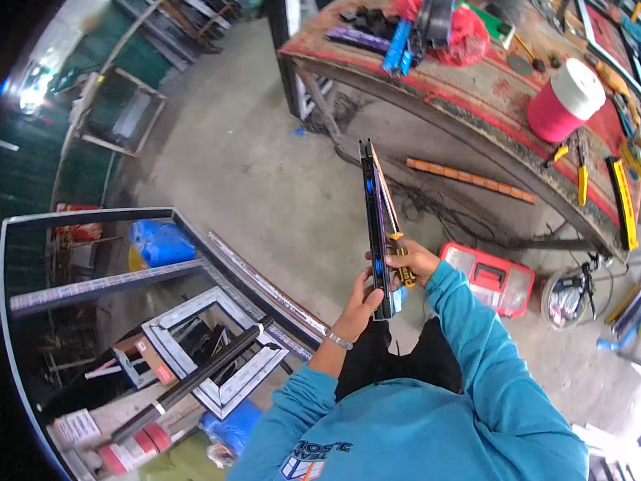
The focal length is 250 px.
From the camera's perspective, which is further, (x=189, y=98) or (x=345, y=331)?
(x=189, y=98)

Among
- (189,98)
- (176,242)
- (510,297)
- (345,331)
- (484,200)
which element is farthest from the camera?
(189,98)

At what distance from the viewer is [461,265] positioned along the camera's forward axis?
0.897 metres

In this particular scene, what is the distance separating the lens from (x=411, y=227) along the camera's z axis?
46.37 inches

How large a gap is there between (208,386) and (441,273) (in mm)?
982

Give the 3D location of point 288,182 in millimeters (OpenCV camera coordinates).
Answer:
(-184, -322, 1361)

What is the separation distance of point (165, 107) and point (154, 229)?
135.8cm

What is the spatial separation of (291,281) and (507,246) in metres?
1.179

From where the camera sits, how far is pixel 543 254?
902 millimetres

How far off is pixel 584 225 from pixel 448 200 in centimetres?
77.1

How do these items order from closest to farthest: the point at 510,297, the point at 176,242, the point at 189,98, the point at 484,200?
the point at 510,297, the point at 484,200, the point at 176,242, the point at 189,98

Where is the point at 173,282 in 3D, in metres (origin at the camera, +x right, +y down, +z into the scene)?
(-0.952, 0.263, 1.362)

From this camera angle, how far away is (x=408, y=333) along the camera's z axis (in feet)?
3.425

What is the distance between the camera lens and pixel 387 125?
1204 millimetres

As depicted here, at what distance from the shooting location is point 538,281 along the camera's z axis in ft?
2.764

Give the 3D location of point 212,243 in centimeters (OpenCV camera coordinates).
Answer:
(-67.7, 2.0, 144.5)

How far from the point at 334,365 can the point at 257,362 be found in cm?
80.2

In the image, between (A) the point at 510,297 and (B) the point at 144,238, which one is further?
(B) the point at 144,238

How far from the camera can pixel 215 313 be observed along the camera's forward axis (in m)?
2.268

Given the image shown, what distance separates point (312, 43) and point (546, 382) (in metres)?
2.075

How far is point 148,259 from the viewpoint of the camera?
1.111 metres

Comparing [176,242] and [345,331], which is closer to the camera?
[345,331]

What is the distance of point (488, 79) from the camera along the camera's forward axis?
406 millimetres
